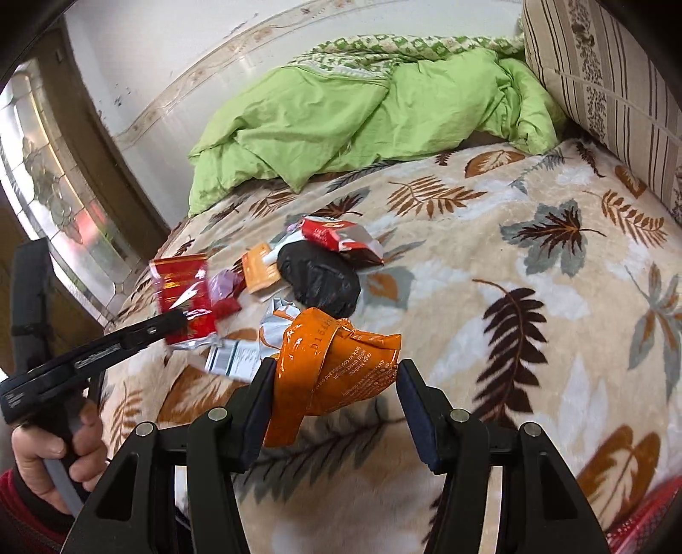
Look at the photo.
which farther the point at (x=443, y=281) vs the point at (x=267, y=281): point at (x=267, y=281)
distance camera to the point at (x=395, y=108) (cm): 47.6
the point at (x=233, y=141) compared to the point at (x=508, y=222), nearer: point at (x=508, y=222)
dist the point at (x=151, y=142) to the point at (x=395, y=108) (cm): 106.5
